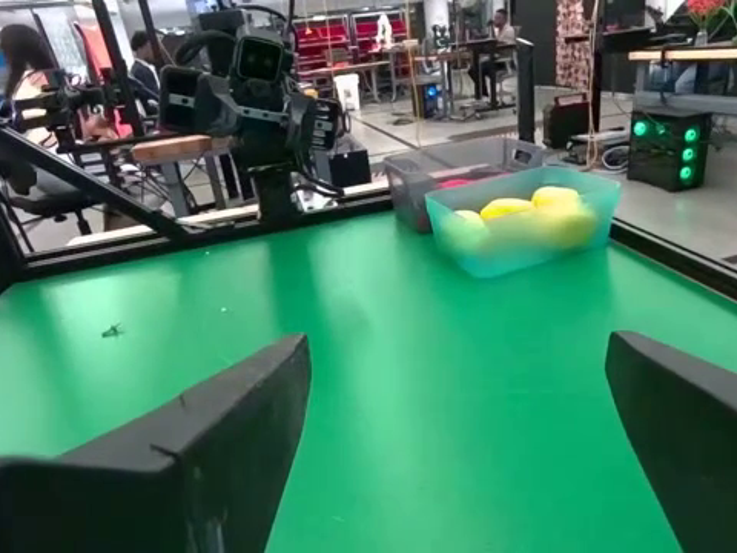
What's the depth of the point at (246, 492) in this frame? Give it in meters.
0.08 metres
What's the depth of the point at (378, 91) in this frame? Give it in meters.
5.38 metres
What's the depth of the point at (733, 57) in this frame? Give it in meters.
2.87 metres
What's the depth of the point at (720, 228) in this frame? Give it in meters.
2.62 metres
